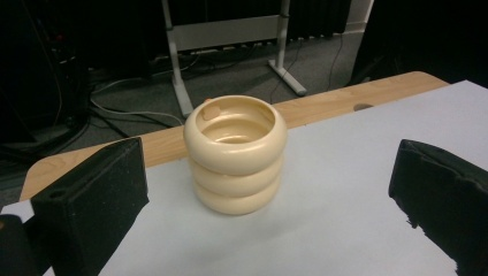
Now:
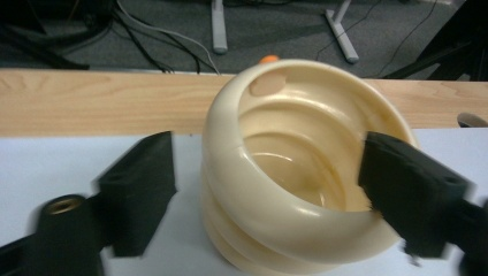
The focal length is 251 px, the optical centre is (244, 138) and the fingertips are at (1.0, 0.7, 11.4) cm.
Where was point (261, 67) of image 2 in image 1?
[203, 104]
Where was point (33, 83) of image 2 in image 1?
[70, 159]
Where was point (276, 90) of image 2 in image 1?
[217, 114]
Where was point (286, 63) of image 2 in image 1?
[216, 99]
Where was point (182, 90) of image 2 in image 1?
[167, 139]
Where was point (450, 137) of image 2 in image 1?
[345, 119]
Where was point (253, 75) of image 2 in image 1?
[200, 108]
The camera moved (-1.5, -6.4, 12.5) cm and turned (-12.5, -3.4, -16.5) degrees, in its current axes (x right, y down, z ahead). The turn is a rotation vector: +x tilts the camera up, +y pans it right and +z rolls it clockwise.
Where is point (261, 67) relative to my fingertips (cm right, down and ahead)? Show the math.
In image 1: (203, 104)
Lens distortion: small
Corrected for the turn = (203, 104) rotated by (12.5, 3.4, 16.5) degrees = (236, 38)
Shift in y = 38 - 67 = -29 px
Pixels from centre = 38 - 138 = -100 px
Depth = (focal length * move down - pixels from centre * move ahead) / shift = (251 * (-6.4) - (-100) * 12.5) / (-29) = (-1606.4 - (-1250)) / (-29) = -356.4 / (-29) = 12.3 cm
Right of the camera = (x - centre x) * depth / focal length = (261 - 244) * 12.3 / 251 = 0.8 cm
Down from the camera = (y - centre y) * depth / focal length = (67 - 138) * 12.3 / 251 = -3.5 cm
From the fingertips = (right, down, depth) - fingertips = (0.8, -3.5, 12.3) - (1.0, 0.7, 11.4) = (-0.2, -4.2, 0.9) cm
If I closed now, would that point be between the fingertips? no
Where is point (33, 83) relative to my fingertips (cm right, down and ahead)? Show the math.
In image 1: (70, 159)
Lens distortion: small
Corrected for the turn = (70, 159) rotated by (12.5, 3.4, 16.5) degrees = (96, 57)
Shift in x = 96 - 33 = 63 px
Pixels from centre = 96 - 244 = -148 px
Depth = (focal length * move right - pixels from centre * move ahead) / shift = (251 * (-1.5) - (-148) * 12.5) / 63 = (-376.5 - (-1850)) / 63 = 1473.5 / 63 = 23.4 cm
Right of the camera: about -19.9 cm
Down from the camera: about -5.2 cm
From the fingertips = (right, down, depth) - fingertips = (-19.9, -5.2, 23.4) - (1.0, 0.7, 11.4) = (-20.9, -5.9, 12.0) cm
If I closed now, would that point be between the fingertips? no
